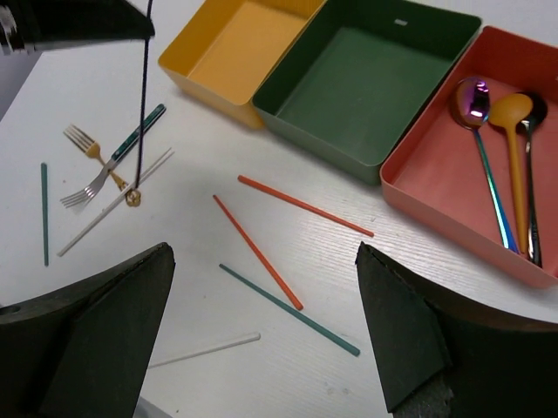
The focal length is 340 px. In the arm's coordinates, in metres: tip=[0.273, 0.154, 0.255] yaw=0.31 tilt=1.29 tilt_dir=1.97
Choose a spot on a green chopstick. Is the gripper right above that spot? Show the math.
Green chopstick: pixel (301, 317)
Spot straight below the gripper: (342, 311)
Error right in the picture ≈ -0.045 m
Error up in the picture ≈ -0.005 m
Picture right, in the arm's axes = (cos(yaw), sin(yaw)) = (cos(0.31), sin(0.31)) = (0.952, 0.305)
Picture up, in the arm's axes = (-sin(yaw), cos(yaw)) = (-0.305, 0.952)
Move = error right * picture right + error up * picture up = -0.045 * (0.952, 0.305) + (-0.005) * (-0.305, 0.952) = (-0.041, -0.018) m
Target = tip + move = (0.273, 0.154) + (-0.041, -0.018) = (0.232, 0.136) m
Distance to move = sqrt((-0.041)^2 + (-0.018)^2) = 0.045 m
Lined up (within 0.02 m)? 0.045 >= 0.02, so no
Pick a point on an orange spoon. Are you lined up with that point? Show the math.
Orange spoon: pixel (512, 108)
Spot straight below the gripper: (342, 311)
Error right in the picture ≈ 0.195 m
Error up in the picture ≈ 0.198 m
Picture right, in the arm's axes = (cos(yaw), sin(yaw)) = (cos(0.31), sin(0.31)) = (0.952, 0.305)
Picture up, in the arm's axes = (-sin(yaw), cos(yaw)) = (-0.305, 0.952)
Move = error right * picture right + error up * picture up = 0.195 * (0.952, 0.305) + 0.198 * (-0.305, 0.952) = (0.125, 0.248) m
Target = tip + move = (0.273, 0.154) + (0.125, 0.248) = (0.398, 0.402) m
Distance to move = sqrt(0.125^2 + 0.248^2) = 0.278 m
Lined up (within 0.02 m)? 0.278 >= 0.02, so no
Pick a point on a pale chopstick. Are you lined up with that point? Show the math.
Pale chopstick: pixel (167, 154)
Spot straight below the gripper: (342, 311)
Error right in the picture ≈ -0.241 m
Error up in the picture ≈ 0.230 m
Picture right, in the arm's axes = (cos(yaw), sin(yaw)) = (cos(0.31), sin(0.31)) = (0.952, 0.305)
Picture up, in the arm's axes = (-sin(yaw), cos(yaw)) = (-0.305, 0.952)
Move = error right * picture right + error up * picture up = -0.241 * (0.952, 0.305) + 0.230 * (-0.305, 0.952) = (-0.300, 0.145) m
Target = tip + move = (0.273, 0.154) + (-0.300, 0.145) = (-0.027, 0.299) m
Distance to move = sqrt((-0.300)^2 + 0.145^2) = 0.333 m
Lined up (within 0.02 m)? 0.333 >= 0.02, so no
